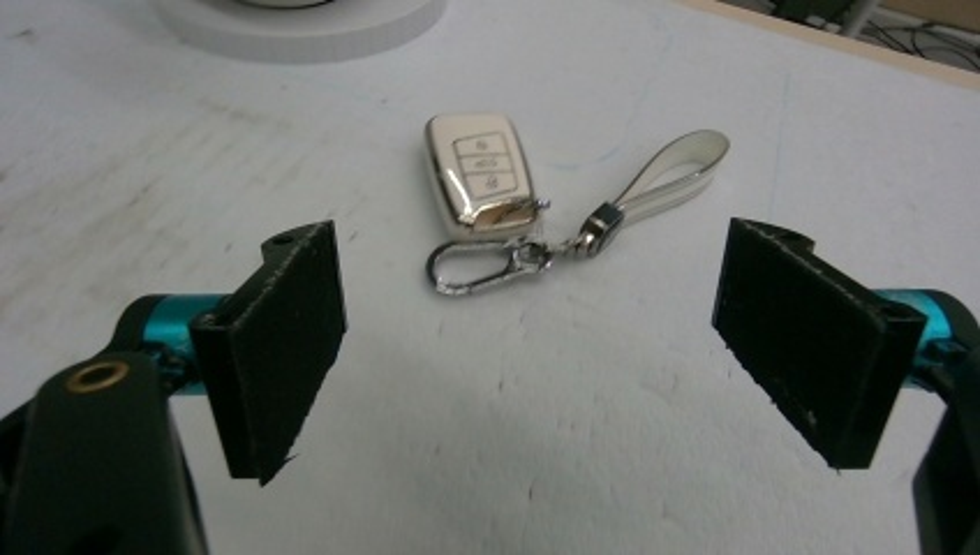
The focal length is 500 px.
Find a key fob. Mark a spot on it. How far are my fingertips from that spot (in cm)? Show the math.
Where the fingertips would meet: at (529, 306), depth ≈ 11.2 cm
Key fob: at (488, 202), depth ≈ 18.5 cm
Ahead = object depth - fingertip depth = 18.5 - 11.2 = 7.3 cm
Right of the fingertips ≈ -0.9 cm
Down from the fingertips ≈ -3.4 cm
Straight-line distance = sqrt(ahead^2 + right^2 + down^2) = sqrt(7.3^2 + (-0.9)^2 + (-3.4)^2) = 8.1 cm
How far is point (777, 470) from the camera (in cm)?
14.8
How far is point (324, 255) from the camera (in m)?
0.10
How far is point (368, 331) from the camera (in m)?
0.17
